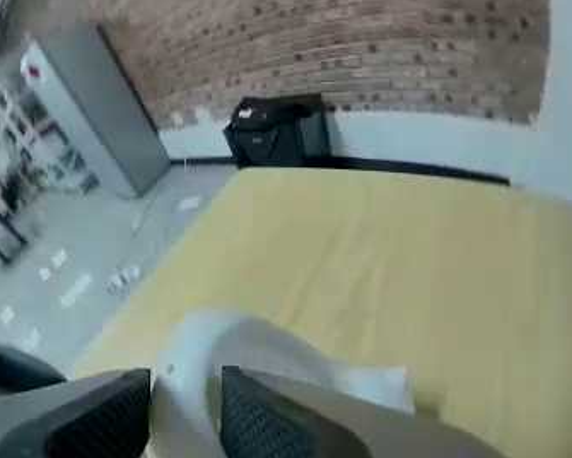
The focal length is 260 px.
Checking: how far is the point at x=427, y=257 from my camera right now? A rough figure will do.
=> 1 ft
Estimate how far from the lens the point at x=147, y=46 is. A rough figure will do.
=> 5 ft
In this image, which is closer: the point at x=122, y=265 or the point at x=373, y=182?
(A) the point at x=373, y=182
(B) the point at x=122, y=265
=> (A) the point at x=373, y=182
